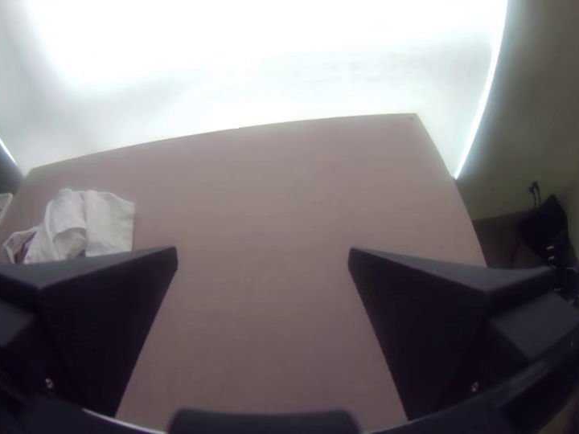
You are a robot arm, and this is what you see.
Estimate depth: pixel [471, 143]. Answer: The depth is 760 mm.
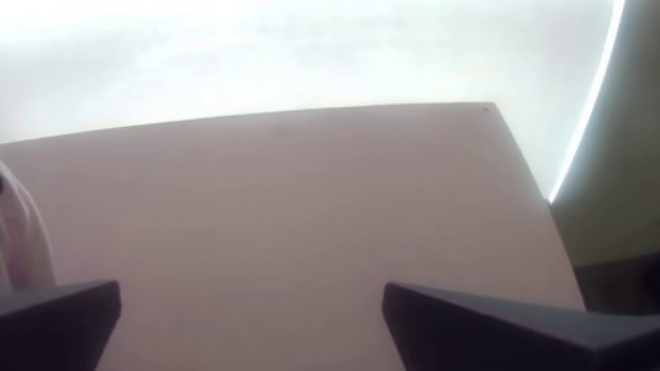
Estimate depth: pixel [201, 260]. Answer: The depth is 422 mm.
